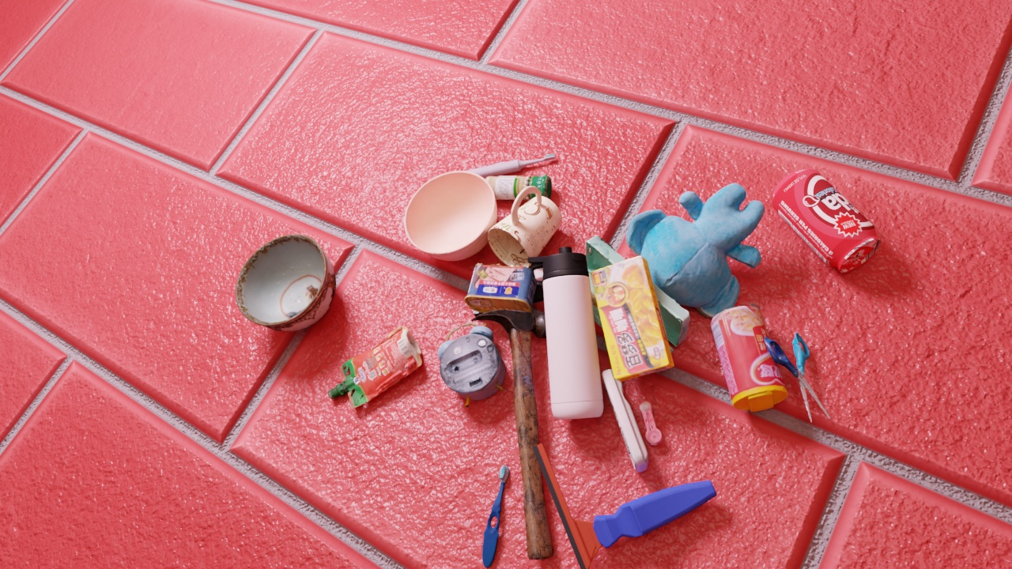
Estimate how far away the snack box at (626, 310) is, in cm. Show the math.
Edges: (614, 263), (644, 375)
Real size across the view ≈ 15.2 cm
Apparent size = sqrt((644 - 614)^2 + (375 - 263)^2) = 116 px
Focal length ≈ 730 px
Depth = focal length * real size / apparent size = 730 * 15.2 / 116 = 95.7 cm
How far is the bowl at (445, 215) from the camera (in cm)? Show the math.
Edges: (404, 216), (497, 215)
Real size across the view ≈ 14.7 cm
Apparent size = sqrt((497 - 404)^2 + (216 - 215)^2) = 93 px
Depth = focal length * real size / apparent size = 730 * 14.7 / 93 = 115.4 cm
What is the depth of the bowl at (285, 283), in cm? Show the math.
Edges: (236, 283), (335, 282)
Real size across the view ≈ 15.7 cm
Apparent size = sqrt((335 - 236)^2 + (283 - 282)^2) = 99 px
Depth = focal length * real size / apparent size = 730 * 15.7 / 99 = 115.8 cm
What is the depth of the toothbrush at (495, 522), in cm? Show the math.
Edges: (504, 464), (486, 567)
Real size across the view ≈ 13.7 cm
Apparent size = sqrt((504 - 486)^2 + (567 - 464)^2) = 105 px
Depth = focal length * real size / apparent size = 730 * 13.7 / 105 = 95.2 cm
